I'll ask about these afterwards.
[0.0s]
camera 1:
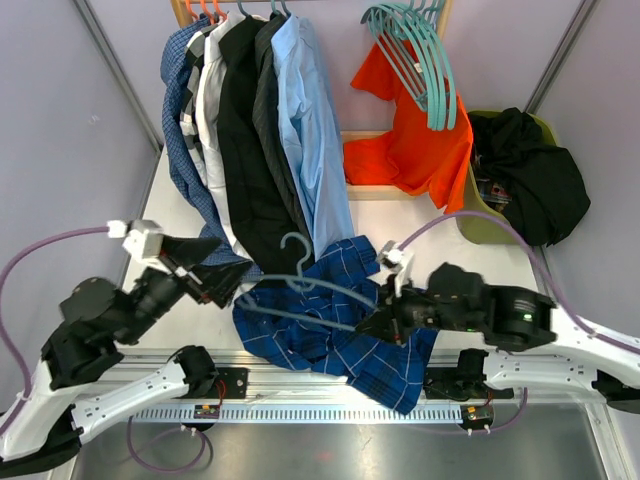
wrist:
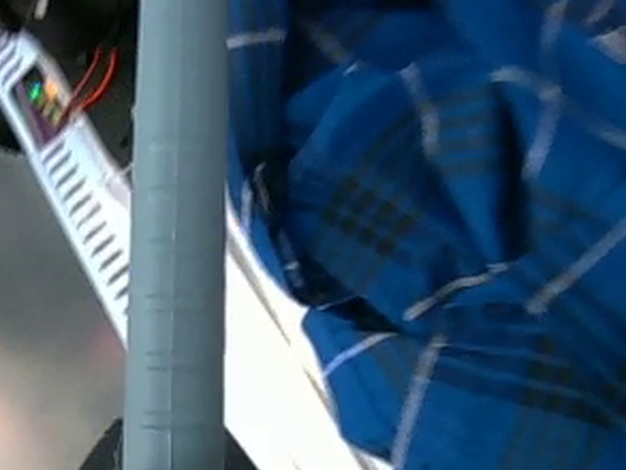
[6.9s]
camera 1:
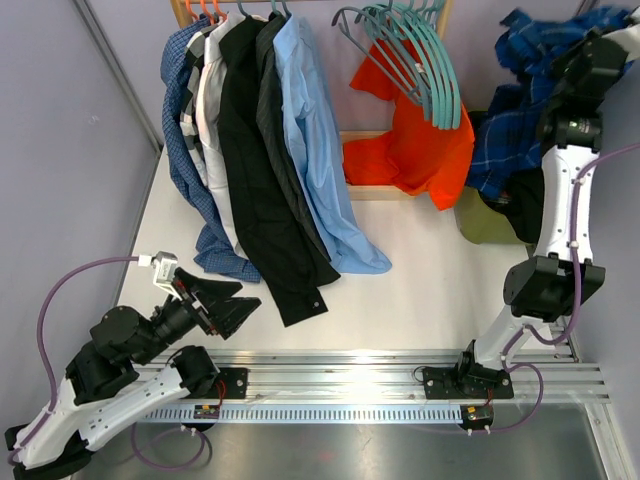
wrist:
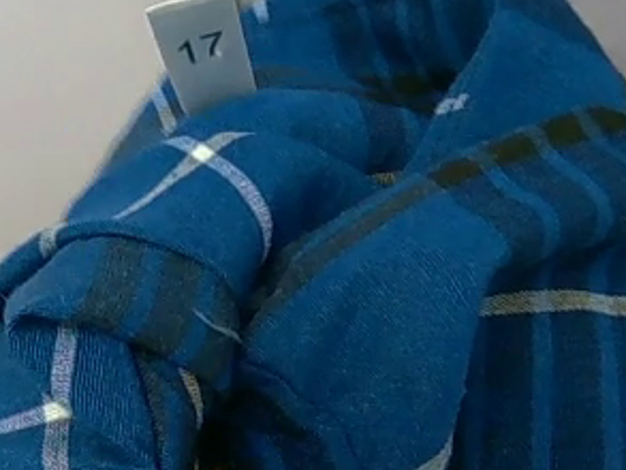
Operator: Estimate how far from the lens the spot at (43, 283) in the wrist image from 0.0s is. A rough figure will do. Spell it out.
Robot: Twenty inches.
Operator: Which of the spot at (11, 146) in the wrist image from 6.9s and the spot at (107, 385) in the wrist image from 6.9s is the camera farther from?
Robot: The spot at (11, 146) in the wrist image from 6.9s.
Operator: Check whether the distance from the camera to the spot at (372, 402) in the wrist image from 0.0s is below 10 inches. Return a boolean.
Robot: False
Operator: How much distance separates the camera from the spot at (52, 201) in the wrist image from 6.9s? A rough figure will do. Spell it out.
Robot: Sixteen inches.
